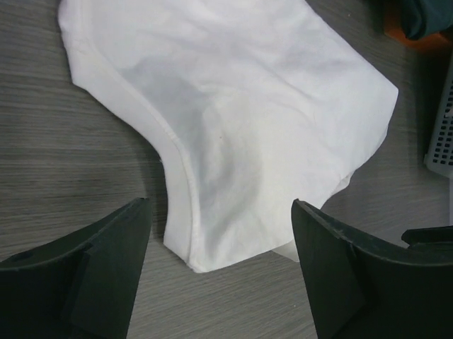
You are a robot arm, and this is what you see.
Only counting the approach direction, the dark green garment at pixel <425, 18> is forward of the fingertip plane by 31.8 cm.
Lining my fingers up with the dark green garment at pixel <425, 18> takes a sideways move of 27.7 cm to the right.
